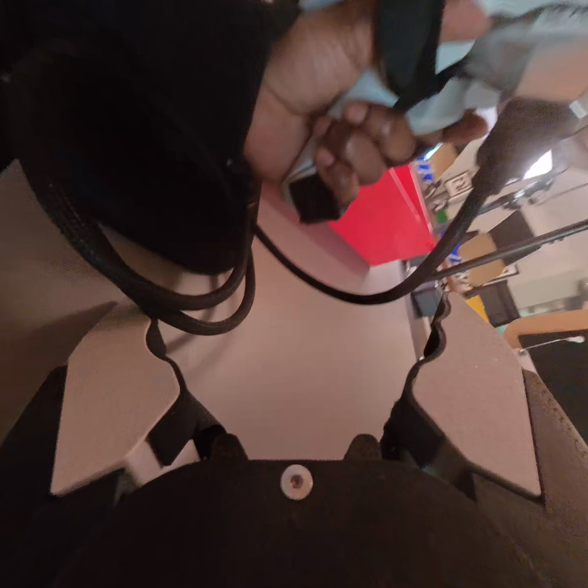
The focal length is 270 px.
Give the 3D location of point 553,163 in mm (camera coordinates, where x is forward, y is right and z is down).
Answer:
(633, 613, -307)

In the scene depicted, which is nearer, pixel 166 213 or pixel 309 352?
pixel 166 213

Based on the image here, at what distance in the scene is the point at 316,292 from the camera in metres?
0.29

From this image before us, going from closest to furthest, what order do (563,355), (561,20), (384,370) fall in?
1. (561,20)
2. (384,370)
3. (563,355)

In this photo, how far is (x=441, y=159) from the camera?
2602 millimetres

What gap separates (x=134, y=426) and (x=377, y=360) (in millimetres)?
338

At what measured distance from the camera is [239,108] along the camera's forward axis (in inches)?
5.21

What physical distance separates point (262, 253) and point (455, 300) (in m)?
0.16

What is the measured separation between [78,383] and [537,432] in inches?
4.55

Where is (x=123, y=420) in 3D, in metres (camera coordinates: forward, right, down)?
(0.064, -0.040, 0.030)

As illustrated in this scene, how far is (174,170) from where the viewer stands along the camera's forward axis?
152 mm

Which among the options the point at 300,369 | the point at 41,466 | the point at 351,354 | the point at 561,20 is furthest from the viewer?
the point at 351,354

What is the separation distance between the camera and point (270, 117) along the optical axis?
13.9 centimetres

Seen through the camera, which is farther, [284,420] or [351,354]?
[351,354]

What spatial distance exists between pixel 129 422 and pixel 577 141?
705.3 centimetres

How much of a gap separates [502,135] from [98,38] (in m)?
0.17

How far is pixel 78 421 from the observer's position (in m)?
0.06

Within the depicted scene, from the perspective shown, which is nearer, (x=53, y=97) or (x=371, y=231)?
(x=53, y=97)

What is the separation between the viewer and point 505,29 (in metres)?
0.11

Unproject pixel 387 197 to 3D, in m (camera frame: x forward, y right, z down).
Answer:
(0.316, 0.110, -0.113)

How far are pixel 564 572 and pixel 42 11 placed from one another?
21.9 centimetres

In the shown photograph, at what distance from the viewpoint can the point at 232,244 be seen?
179 millimetres

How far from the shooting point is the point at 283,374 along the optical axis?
0.21 m
